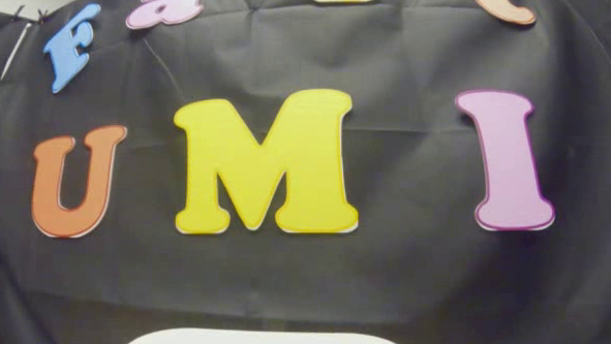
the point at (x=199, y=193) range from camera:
59.9 cm
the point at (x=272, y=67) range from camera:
64.1 cm
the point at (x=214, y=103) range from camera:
63.2 cm
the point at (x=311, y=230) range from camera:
56.3 cm
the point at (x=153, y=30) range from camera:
71.7 cm
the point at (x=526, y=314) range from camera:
47.5 cm
